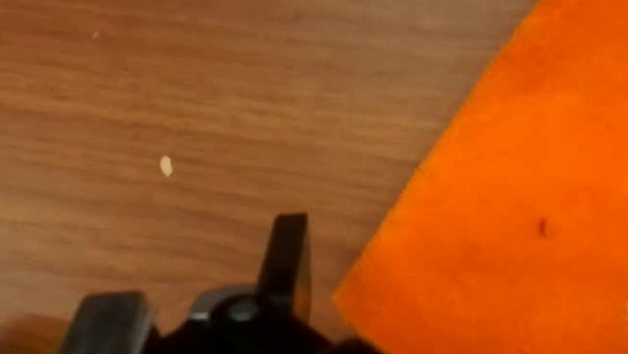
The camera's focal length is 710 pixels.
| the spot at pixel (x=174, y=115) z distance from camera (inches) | 8.8 |
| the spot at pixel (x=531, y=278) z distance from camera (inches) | 6.8 |
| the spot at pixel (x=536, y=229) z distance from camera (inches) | 6.7 |
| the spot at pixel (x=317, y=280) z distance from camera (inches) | 8.1 |
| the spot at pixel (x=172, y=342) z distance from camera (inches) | 4.6 |
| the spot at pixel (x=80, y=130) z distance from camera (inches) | 9.3 |
